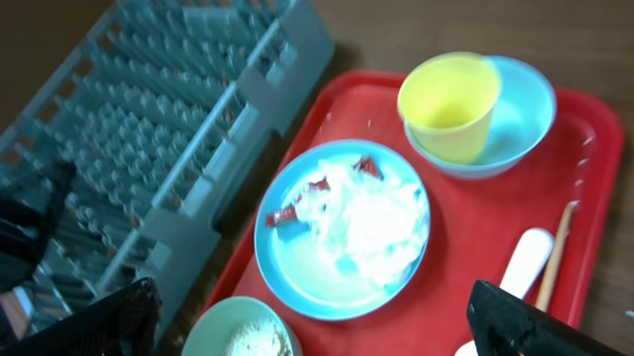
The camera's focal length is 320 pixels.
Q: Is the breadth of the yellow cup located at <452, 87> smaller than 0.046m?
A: no
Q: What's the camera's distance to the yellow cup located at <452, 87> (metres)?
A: 0.28m
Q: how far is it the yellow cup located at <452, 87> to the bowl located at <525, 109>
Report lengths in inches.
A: 3in
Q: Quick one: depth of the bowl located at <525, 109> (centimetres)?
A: 29cm
